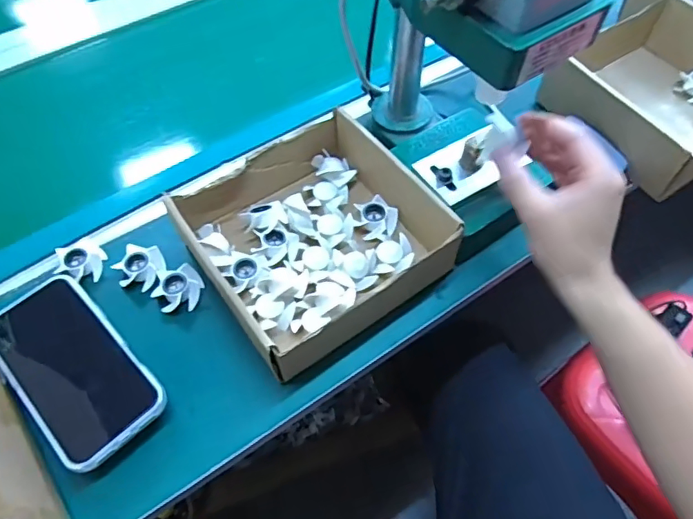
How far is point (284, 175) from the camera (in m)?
0.444
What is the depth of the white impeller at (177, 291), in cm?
47.6
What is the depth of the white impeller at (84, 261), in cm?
49.2
